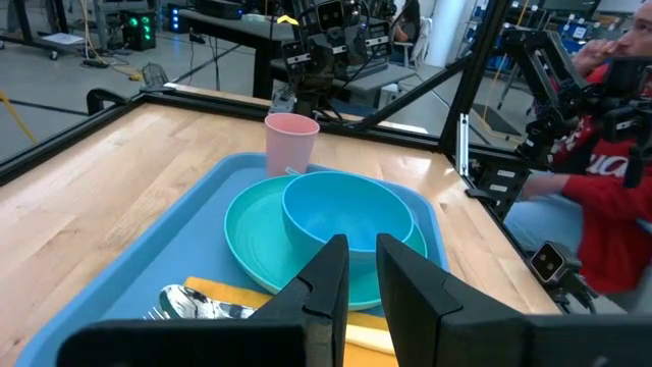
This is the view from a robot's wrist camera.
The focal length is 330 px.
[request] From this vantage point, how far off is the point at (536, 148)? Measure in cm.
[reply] 84.6
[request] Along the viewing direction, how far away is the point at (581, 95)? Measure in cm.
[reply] 70.4
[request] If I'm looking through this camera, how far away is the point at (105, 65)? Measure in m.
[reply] 3.528
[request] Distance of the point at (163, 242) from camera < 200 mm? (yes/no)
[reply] no
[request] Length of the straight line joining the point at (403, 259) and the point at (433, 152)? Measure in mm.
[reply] 793
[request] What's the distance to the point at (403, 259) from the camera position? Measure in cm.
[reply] 8.4
